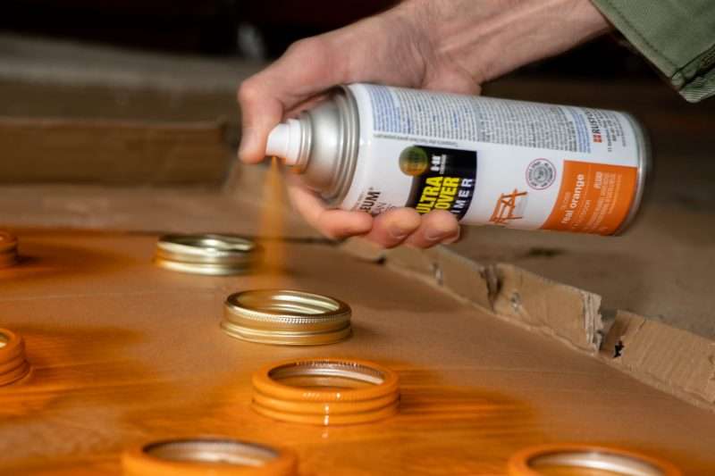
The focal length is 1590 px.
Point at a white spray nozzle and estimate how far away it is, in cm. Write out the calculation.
Pixel: (285, 141)
Opposite edges: (285, 163), (290, 119)
Apparent span = √((290 − 285)² + (163 − 119)²) = 44 px
Actual span ≈ 2.7 cm
Depth = focal length × actual span / apparent span = 1590 × 2.7 / 44 = 97.6 cm
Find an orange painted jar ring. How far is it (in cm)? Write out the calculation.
Pixel: (329, 401)
Opposite edges: (254, 390), (399, 392)
Apparent span = √((399 − 254)² + (392 − 390)²) = 145 px
Actual span ≈ 7.3 cm
Depth = focal length × actual span / apparent span = 1590 × 7.3 / 145 = 80.0 cm
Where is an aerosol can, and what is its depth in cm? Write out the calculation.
Pixel: (470, 159)
Opposite edges: (269, 137), (644, 175)
Apparent span = √((644 − 269)² + (175 − 137)²) = 377 px
Actual span ≈ 22.3 cm
Depth = focal length × actual span / apparent span = 1590 × 22.3 / 377 = 94.1 cm
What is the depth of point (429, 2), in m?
1.126
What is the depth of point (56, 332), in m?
0.921
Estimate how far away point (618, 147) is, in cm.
95.9
